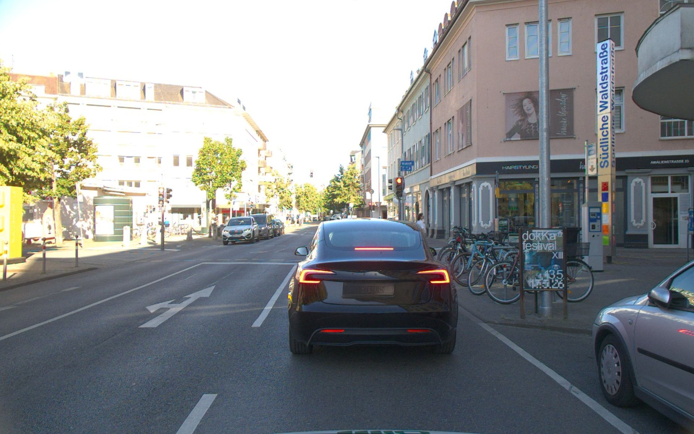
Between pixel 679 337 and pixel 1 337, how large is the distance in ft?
25.6

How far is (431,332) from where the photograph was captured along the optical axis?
5.71 metres

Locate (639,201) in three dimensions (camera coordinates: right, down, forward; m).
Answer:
(12.36, -0.50, 25.14)

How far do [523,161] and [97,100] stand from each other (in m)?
66.2

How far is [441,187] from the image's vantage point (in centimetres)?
3635

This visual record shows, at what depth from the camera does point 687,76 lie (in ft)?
32.8

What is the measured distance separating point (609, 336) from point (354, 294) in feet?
7.53

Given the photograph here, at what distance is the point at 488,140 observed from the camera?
27.3 m

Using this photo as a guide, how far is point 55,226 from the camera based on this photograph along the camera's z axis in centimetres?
3473

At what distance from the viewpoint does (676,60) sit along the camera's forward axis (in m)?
8.90

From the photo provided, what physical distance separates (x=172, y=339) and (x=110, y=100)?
78.7 m

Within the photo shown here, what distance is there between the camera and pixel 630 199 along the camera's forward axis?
997 inches

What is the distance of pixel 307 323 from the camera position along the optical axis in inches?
223

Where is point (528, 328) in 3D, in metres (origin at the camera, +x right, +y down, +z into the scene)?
(2.37, 1.47, 7.85)

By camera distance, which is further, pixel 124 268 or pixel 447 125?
pixel 447 125

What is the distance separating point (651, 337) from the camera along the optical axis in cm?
430

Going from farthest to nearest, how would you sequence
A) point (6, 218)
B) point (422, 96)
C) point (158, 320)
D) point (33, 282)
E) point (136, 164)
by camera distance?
1. point (136, 164)
2. point (422, 96)
3. point (6, 218)
4. point (33, 282)
5. point (158, 320)

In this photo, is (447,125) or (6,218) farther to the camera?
(447,125)

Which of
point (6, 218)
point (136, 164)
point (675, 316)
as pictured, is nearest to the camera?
point (675, 316)

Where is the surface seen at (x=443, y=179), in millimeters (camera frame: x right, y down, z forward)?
(5483, -1944, 35273)

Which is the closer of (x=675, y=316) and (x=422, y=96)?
(x=675, y=316)

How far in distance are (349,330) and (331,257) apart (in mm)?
736

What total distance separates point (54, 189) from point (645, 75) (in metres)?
32.1
